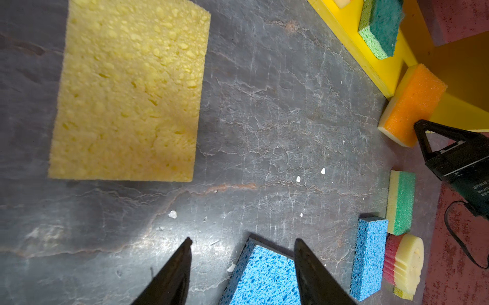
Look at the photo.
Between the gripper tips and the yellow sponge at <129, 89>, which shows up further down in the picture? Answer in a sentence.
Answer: The gripper tips are further down in the picture.
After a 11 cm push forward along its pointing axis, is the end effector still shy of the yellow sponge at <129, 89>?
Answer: Nope
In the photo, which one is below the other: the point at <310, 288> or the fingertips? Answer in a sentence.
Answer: The point at <310, 288> appears below the fingertips in the photo.
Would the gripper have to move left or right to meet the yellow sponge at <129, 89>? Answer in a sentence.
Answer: In the photo, the yellow sponge at <129, 89> is found to the left of the gripper.
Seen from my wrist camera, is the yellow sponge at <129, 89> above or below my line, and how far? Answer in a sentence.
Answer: In the end effector frame, the vertical misalignment between the approach axis and the yellow sponge at <129, 89> is 7.2 cm up.
